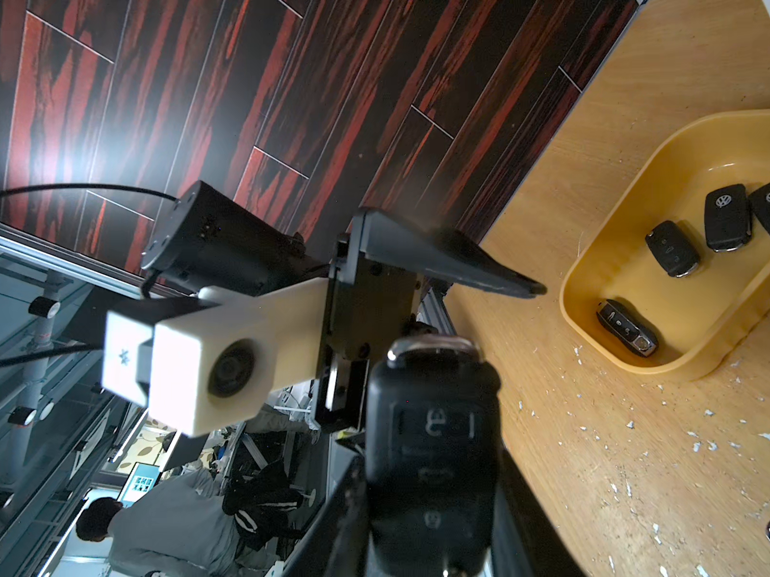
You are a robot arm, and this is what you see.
<question>What horizontal direction in the frame should the tray at pixel x=751, y=147 be shifted so that it lines up with the gripper?</question>
<answer>Left.</answer>
<question>Is the black car key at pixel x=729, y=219 positioned to the left of the end effector? Reply YES or NO.</question>
<answer>NO.</answer>
